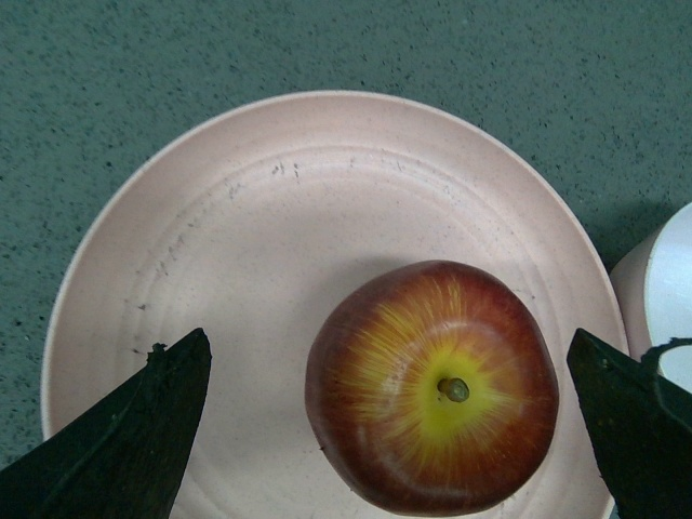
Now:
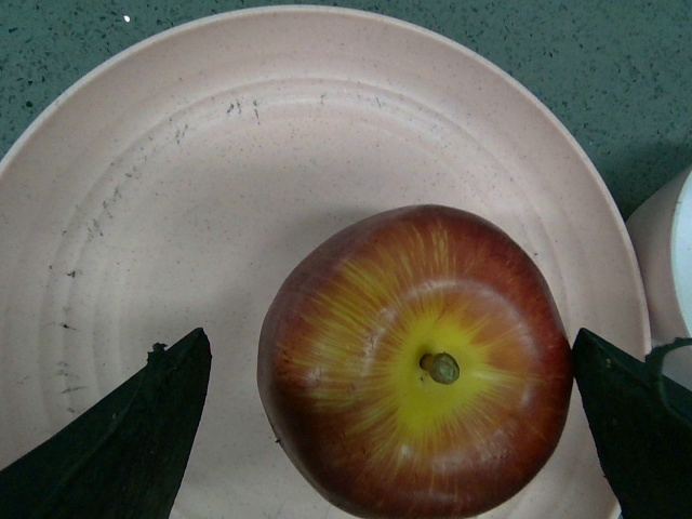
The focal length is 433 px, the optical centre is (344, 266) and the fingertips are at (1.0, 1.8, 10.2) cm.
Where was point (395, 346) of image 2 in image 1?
[420, 372]
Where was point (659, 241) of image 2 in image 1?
[635, 290]
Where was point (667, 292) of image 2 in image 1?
[643, 333]
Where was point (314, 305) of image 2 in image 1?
[358, 339]
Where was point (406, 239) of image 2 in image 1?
[428, 290]
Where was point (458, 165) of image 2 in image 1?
[466, 220]
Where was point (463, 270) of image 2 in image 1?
[472, 315]
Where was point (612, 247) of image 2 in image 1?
[597, 293]
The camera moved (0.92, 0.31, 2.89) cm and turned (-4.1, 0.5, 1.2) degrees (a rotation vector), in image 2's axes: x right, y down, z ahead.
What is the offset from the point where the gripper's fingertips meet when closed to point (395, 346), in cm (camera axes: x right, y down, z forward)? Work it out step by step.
Same point in image 1: (420, 372)
Lens distortion: small
Without the rotation = (420, 372) rotated by (4.1, -0.5, -1.2) degrees = (417, 338)
Parallax in x = 417 − 395 = 22 px
Pixels from centre = 417 − 344 = 73 px
Depth = (focal length × move right − pixels from centre × move ahead) / parallax = (433 × 0.92 − 73 × 2.89) / 22 = (398.36 − 210.97) / 22 = 187.39 / 22 = 8.5 cm
Right of the camera = (x − centre x) × depth / focal length = (395 − 344) × 8.5 / 433 = 1.0 cm
Down from the camera = (y − centre y) × depth / focal length = (346 − 266) × 8.5 / 433 = 1.6 cm
From the fingertips = (right, down, depth) − fingertips = (1.0, 1.6, 8.5) − (1.0, 1.8, 10.2) = (0.0, -0.2, -1.7) cm
Is that point where the fingertips would close? maybe
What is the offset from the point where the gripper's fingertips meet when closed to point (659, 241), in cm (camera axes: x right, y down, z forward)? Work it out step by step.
Same point in image 1: (635, 290)
Lens distortion: small
Without the rotation = (635, 290) rotated by (4.1, -0.5, -1.2) degrees = (629, 253)
Parallax in x = 629 − 659 = -30 px
Pixels from centre = 629 − 344 = 285 px
Depth = (focal length × move right − pixels from centre × move ahead) / parallax = (433 × 0.92 − 285 × 2.89) / (-30) = (398.36 − 823.65) / (-30) = -425.29 / (-30) = 14.2 cm
Right of the camera = (x − centre x) × depth / focal length = (659 − 344) × 14.2 / 433 = 10.3 cm
Down from the camera = (y − centre y) × depth / focal length = (241 − 266) × 14.2 / 433 = -0.8 cm
From the fingertips = (right, down, depth) − fingertips = (10.3, -0.8, 14.2) − (1.0, 1.8, 10.2) = (9.3, -2.6, 4.0) cm
Is that point where the fingertips would close? no
